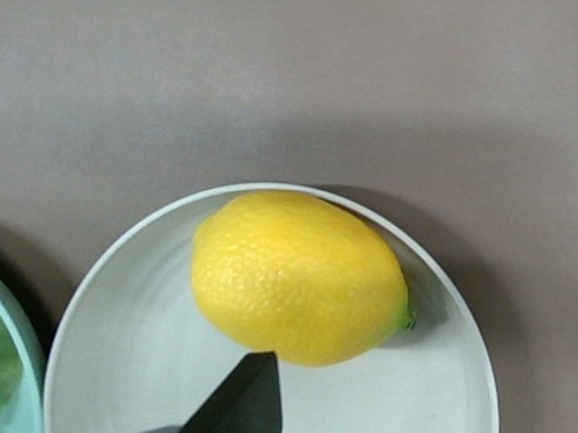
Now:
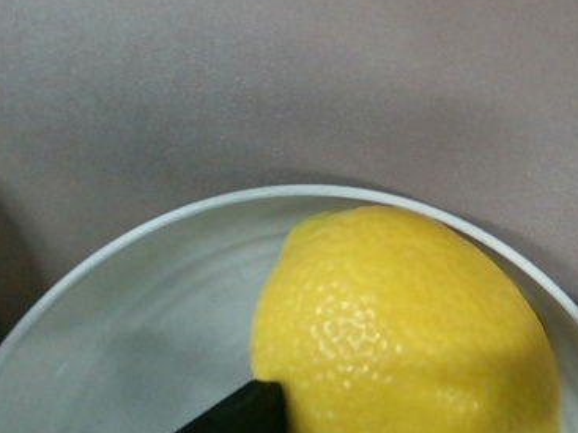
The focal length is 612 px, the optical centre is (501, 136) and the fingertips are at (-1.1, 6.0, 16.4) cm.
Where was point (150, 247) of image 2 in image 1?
[137, 245]
